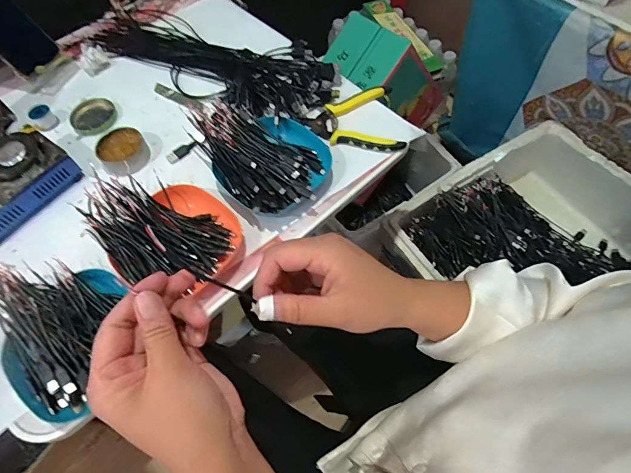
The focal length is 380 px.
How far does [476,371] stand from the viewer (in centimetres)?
30.7

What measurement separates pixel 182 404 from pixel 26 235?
40.5 cm

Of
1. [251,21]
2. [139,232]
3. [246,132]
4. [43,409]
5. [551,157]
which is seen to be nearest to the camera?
[43,409]

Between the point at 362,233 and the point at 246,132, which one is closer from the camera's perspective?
the point at 246,132

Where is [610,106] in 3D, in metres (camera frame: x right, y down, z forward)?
(0.522, -0.231, 0.675)

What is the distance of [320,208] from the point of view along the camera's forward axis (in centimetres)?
49.2

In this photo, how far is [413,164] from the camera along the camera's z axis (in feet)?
3.27

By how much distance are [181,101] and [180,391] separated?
490 mm

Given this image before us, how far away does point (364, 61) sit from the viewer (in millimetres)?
741

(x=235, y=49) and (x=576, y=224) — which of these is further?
(x=576, y=224)

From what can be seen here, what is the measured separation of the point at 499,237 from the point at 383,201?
39.0 cm

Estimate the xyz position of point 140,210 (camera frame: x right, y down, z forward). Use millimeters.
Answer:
(-207, -31, 452)

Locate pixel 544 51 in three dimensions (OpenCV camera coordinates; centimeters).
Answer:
(42.3, -34.2, 70.5)

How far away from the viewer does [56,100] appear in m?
0.60

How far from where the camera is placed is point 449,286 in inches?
13.39

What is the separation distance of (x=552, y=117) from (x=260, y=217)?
685 mm

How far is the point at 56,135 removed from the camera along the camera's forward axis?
1.842 feet

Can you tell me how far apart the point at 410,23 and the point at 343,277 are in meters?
1.05

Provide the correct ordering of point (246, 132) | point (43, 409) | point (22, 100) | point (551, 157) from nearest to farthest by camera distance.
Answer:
1. point (43, 409)
2. point (246, 132)
3. point (22, 100)
4. point (551, 157)

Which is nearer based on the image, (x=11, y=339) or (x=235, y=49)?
(x=11, y=339)

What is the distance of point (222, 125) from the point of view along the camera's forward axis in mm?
495

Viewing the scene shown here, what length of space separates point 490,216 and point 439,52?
593mm

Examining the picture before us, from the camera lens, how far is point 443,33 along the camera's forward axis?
47.11 inches
